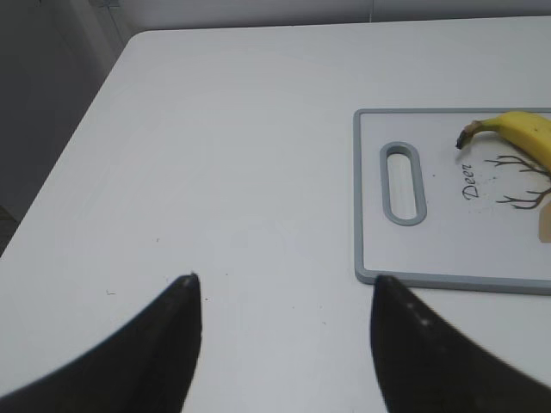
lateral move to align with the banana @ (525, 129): right 9.5 in
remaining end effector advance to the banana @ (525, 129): 12.5 in
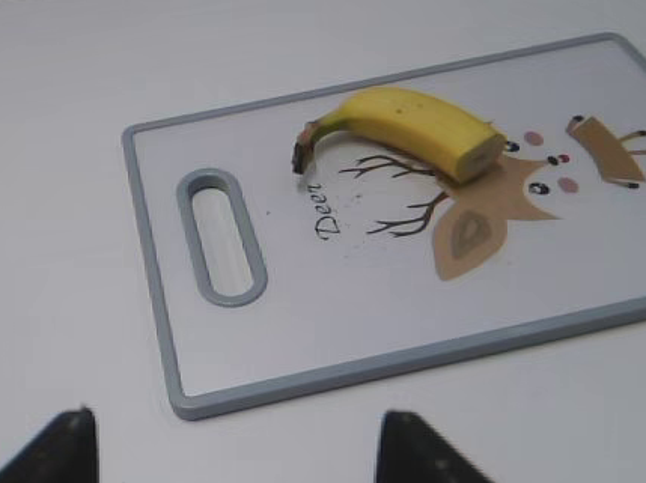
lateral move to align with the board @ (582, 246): right 7.8 in
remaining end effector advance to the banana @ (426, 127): 13.7 in
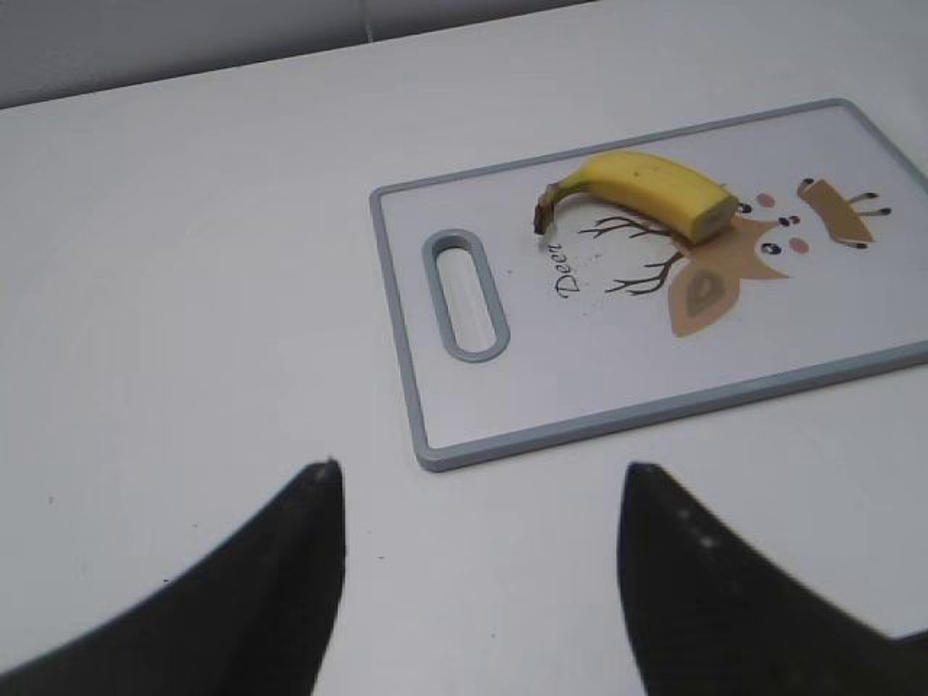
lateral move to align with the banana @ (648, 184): right 4.4 in
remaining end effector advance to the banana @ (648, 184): 14.0 in
